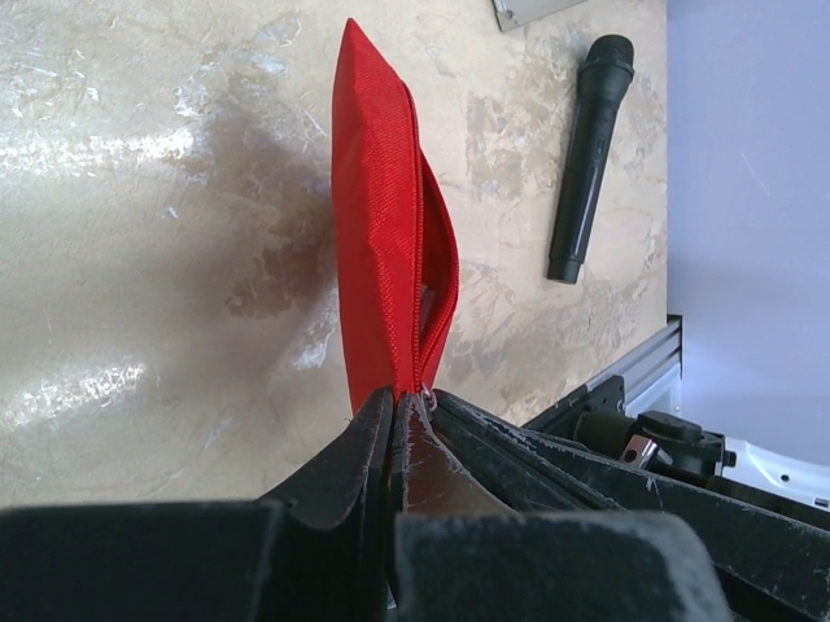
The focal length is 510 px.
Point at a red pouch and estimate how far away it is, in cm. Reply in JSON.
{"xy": [396, 240], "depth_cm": 17.0}
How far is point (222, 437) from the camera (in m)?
0.28
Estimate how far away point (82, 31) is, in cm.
21.7
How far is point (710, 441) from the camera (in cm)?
43.2
